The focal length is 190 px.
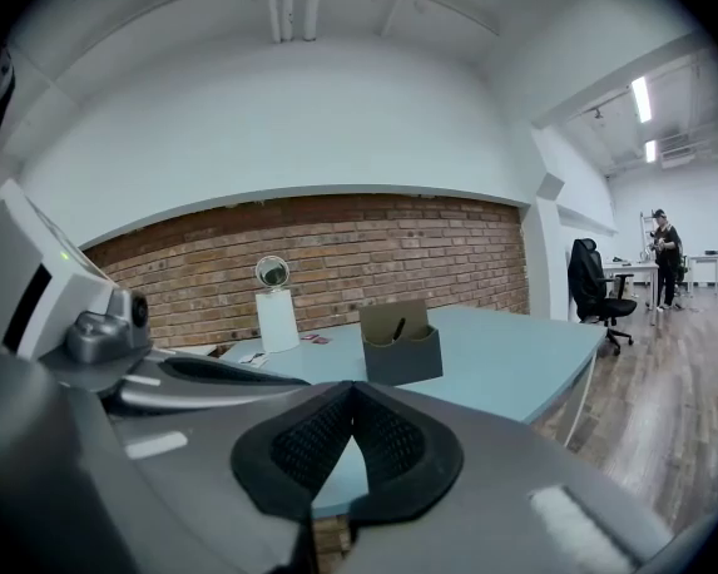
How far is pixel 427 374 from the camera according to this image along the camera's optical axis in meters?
0.356

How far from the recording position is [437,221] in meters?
1.068

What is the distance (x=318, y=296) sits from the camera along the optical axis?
901mm

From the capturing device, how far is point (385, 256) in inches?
38.74

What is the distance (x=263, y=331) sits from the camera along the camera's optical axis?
0.623 metres

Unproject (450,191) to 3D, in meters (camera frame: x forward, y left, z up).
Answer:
(0.967, -0.524, 0.550)

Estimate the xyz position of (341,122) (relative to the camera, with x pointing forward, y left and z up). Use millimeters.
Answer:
(789, 83, 840)

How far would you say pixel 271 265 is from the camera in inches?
27.89

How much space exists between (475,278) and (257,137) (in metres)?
1.467

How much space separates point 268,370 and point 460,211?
4.373 ft

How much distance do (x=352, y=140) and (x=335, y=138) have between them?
0.087 m

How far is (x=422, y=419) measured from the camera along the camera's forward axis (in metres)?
0.060

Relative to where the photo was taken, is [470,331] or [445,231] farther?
[445,231]

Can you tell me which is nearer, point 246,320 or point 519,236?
point 246,320

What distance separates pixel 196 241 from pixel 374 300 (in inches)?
37.81

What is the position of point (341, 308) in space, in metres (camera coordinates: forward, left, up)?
(0.927, 0.087, -0.109)

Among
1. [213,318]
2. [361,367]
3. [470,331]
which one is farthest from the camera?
[213,318]

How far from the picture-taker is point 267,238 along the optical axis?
0.842 metres

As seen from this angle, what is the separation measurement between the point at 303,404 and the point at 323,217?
3.068ft

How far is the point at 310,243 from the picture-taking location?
89.1 cm

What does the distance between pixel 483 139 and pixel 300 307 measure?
5.521ft

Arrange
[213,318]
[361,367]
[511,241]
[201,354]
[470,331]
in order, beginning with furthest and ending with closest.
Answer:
[511,241]
[213,318]
[201,354]
[470,331]
[361,367]

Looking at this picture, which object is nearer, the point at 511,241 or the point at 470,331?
the point at 470,331
